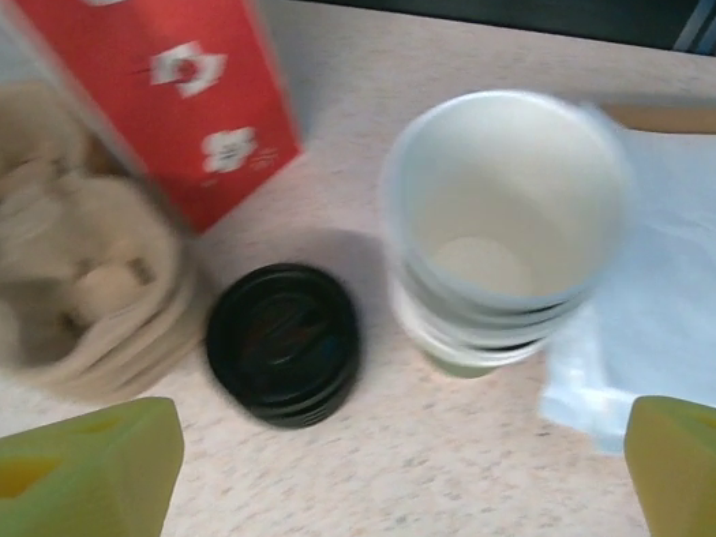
If you crop this photo from the bottom edge upward, is the round black plastic lid the last of the two to be cut away, compared with the top cup? no
If the robot finishes with the round black plastic lid and moves on to the top cup, is its sideways motion in the image to the left or right? right
If the top cup were nudged slightly to the left in the image, would the gap between it and the round black plastic lid in the photo shrink? yes
